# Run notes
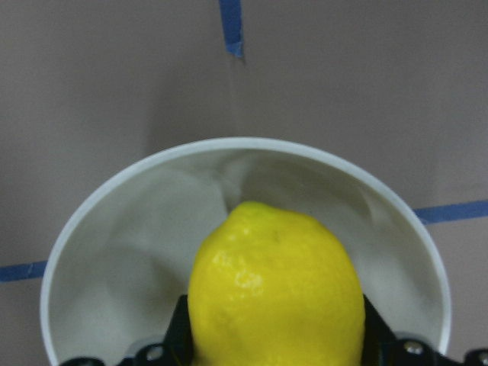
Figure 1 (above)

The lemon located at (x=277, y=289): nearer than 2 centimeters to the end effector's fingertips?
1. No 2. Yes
1. No
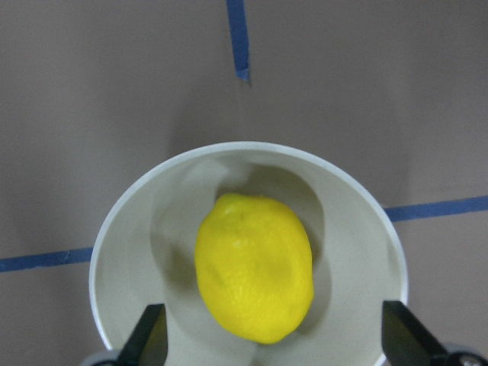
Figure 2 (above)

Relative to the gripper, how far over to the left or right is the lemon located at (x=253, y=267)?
Left 0.8 centimeters.
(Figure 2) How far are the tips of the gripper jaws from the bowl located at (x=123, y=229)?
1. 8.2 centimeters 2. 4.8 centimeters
1. 8.2 centimeters
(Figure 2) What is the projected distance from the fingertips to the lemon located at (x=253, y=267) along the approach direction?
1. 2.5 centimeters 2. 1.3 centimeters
1. 2.5 centimeters
